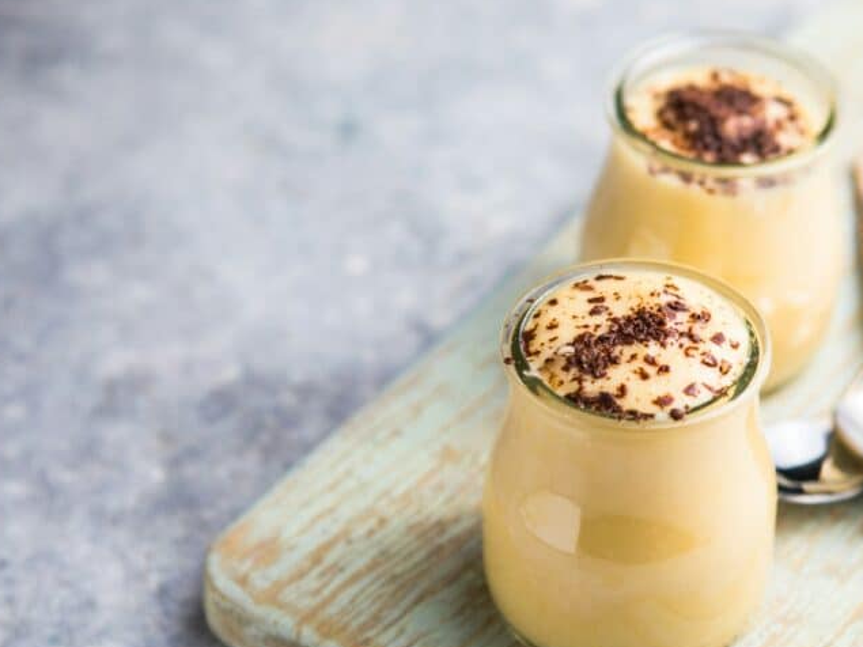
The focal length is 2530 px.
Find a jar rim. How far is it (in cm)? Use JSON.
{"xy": [612, 422], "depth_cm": 57.0}
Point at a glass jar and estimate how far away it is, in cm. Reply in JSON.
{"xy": [628, 514], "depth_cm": 58.3}
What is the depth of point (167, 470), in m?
0.691
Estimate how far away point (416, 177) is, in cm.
81.8
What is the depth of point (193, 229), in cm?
78.4
